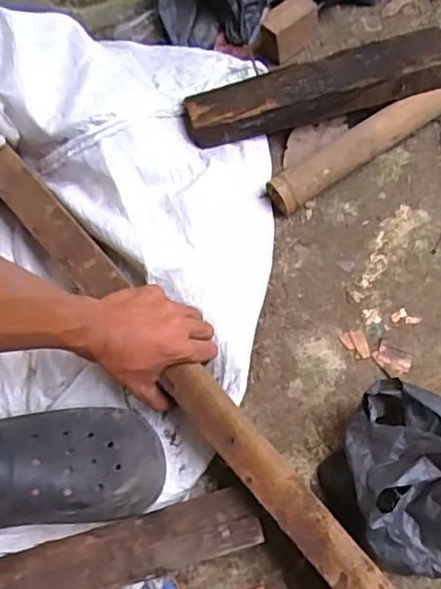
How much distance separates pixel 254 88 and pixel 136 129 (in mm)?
150

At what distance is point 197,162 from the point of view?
0.72 m

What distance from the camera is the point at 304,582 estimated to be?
59.4cm

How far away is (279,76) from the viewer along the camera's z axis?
0.70m

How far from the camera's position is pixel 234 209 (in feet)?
2.34

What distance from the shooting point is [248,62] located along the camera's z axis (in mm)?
776

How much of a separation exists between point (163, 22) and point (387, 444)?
0.63 m

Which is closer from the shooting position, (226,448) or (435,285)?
(226,448)

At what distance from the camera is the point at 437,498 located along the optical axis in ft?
1.70

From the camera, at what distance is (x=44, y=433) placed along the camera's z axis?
0.60 m

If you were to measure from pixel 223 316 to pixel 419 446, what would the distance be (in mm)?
253

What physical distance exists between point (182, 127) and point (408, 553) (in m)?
0.54

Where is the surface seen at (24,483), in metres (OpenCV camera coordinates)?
(-0.175, 0.176, 0.564)

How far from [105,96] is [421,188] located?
0.40 metres

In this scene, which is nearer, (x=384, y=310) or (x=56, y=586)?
(x=56, y=586)

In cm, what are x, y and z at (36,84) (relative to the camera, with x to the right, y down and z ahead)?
(-19.0, -22.3, 68.5)

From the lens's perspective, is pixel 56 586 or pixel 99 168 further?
pixel 99 168

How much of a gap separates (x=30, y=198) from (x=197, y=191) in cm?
17.9

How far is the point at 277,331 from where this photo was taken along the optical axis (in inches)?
27.29

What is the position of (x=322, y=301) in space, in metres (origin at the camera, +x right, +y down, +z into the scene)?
(0.126, 0.010, 0.700)

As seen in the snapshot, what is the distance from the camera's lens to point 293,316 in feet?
2.29
